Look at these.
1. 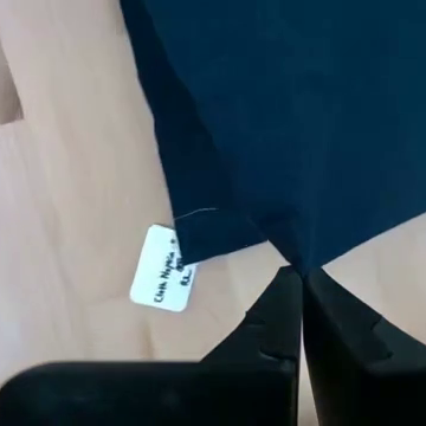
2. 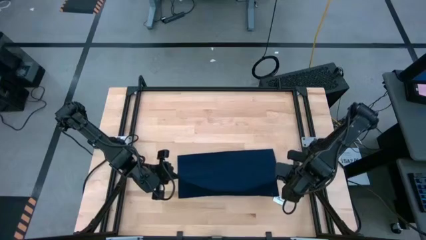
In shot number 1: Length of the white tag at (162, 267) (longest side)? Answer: approximately 5.1 centimeters
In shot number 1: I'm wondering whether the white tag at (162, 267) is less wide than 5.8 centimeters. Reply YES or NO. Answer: YES
